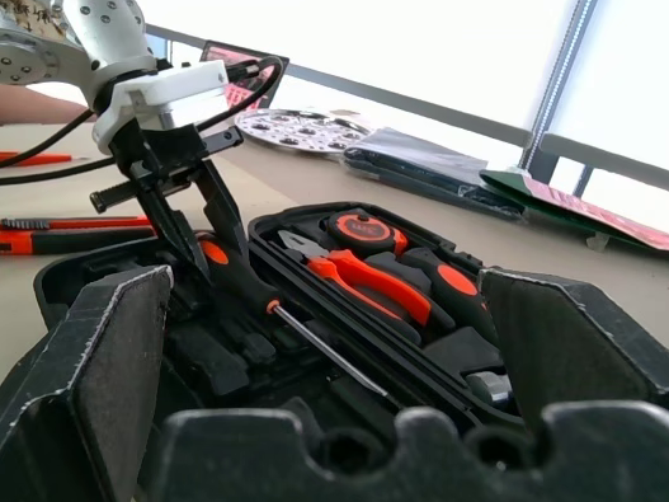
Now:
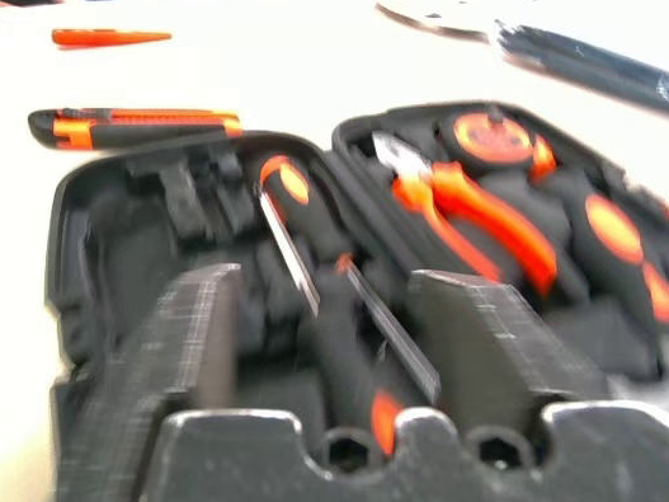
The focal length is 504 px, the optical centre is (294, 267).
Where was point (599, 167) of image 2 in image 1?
[439, 244]
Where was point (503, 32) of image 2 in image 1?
[345, 153]
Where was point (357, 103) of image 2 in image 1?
[251, 209]
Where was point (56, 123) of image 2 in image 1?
out of view
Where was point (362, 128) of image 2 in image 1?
[269, 225]
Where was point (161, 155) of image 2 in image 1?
[111, 254]
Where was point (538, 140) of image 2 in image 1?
[395, 229]
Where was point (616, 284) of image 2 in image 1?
[469, 317]
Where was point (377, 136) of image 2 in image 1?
[281, 232]
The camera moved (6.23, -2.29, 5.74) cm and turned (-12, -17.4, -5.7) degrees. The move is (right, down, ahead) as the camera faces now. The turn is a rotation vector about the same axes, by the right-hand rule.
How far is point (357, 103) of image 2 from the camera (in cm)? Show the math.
Same point in image 1: (251, 209)
Lens distortion: small
Corrected for the turn = (251, 209) rotated by (12, 17.4, 5.7) degrees = (420, 98)
Parallax in x = 420 - 357 = 63 px
Pixels from centre = 420 - 294 = 126 px
Depth = (focal length * move right - pixels from centre * move ahead) / parallax = (504 * 6.23 - 126 * 5.74) / 63 = (3139.92 - 723.24) / 63 = 2416.68 / 63 = 38.4 cm
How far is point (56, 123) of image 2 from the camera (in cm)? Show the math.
Same point in image 1: out of view, so can't triangulate
Estimated depth ~ 31.4 cm
